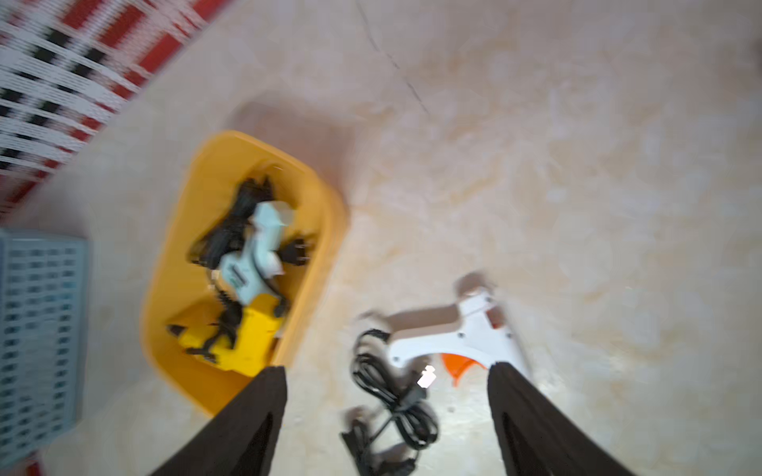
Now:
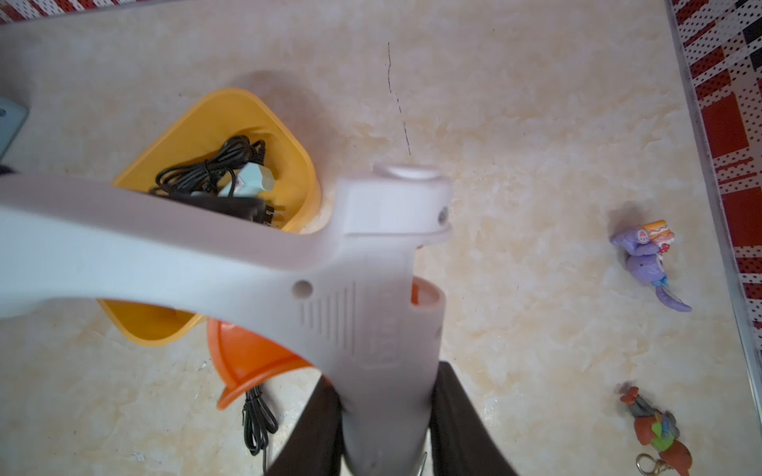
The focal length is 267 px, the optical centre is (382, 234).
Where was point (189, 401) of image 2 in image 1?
[296, 458]
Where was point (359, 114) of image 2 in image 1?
[353, 94]
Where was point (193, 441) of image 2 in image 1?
out of view
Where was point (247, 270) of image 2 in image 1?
moved
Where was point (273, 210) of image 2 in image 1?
[303, 241]
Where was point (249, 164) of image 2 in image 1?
[260, 205]
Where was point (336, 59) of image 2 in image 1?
[308, 49]
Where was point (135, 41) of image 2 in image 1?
[136, 137]
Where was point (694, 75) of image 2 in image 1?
out of view
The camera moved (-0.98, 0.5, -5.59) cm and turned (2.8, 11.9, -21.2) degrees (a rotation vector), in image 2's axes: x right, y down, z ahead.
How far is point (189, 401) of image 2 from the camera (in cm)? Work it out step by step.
Same point in image 1: (296, 458)
Lens distortion: small, but non-square pixels can throw off triangulation
Depth: about 31.5 cm
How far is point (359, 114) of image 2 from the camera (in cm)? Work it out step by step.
Same point in image 1: (353, 94)
Lens distortion: small, but non-square pixels can throw off triangulation
Depth: about 34.7 cm
